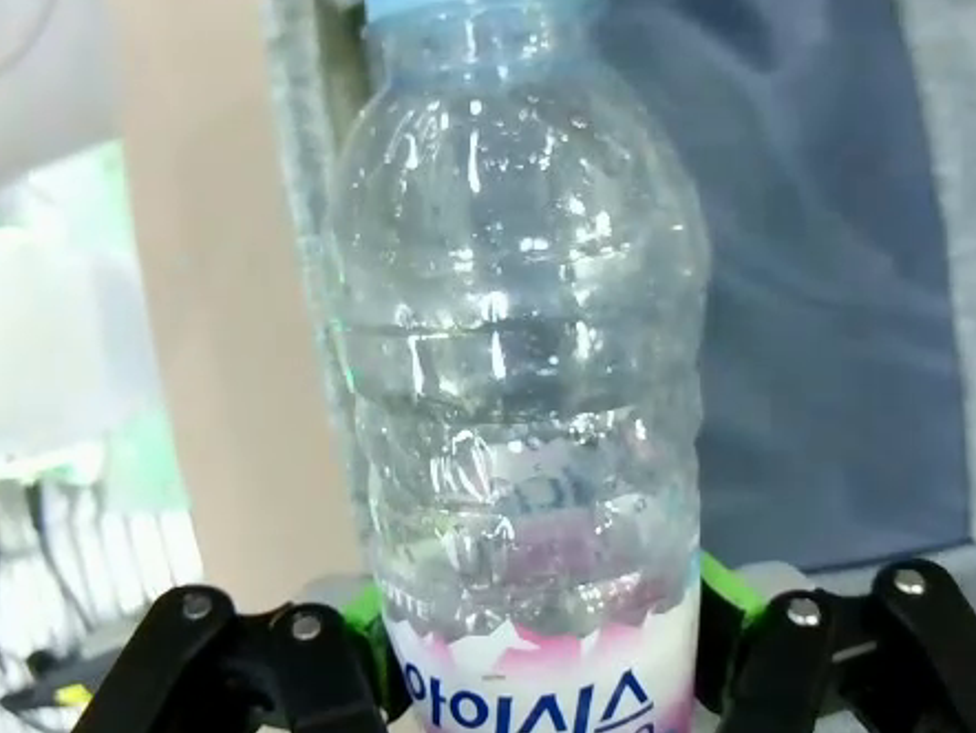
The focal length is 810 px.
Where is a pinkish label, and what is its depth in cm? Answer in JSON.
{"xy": [515, 705], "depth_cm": 8.9}
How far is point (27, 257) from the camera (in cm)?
43.9
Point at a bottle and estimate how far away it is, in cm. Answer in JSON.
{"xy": [520, 243], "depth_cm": 8.4}
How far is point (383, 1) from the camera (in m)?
0.09
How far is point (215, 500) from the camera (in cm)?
32.3
